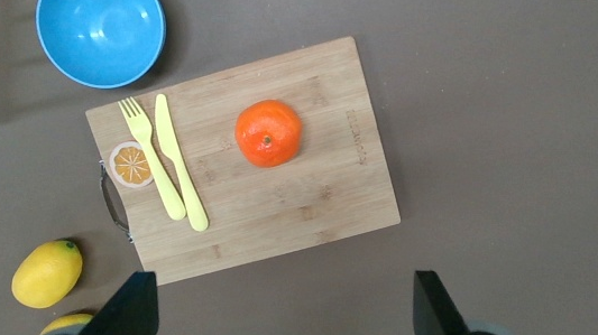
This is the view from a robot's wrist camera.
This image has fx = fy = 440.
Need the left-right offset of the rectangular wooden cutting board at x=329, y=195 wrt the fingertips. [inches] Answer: Right by 1 inch
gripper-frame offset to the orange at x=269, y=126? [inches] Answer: Left by 2 inches, then up by 1 inch, then forward by 12 inches
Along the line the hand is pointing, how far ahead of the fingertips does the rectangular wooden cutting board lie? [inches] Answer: 14 inches
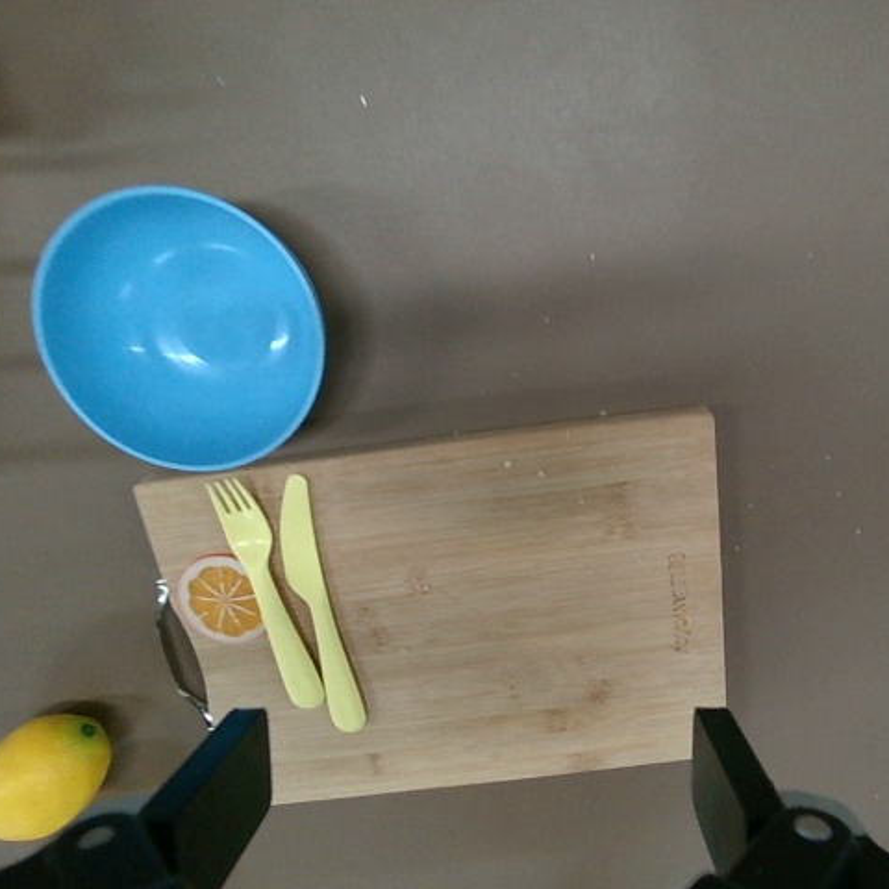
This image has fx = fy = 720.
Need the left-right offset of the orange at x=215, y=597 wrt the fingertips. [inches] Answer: Left by 7 inches
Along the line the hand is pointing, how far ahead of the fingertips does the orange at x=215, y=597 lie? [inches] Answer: 10 inches
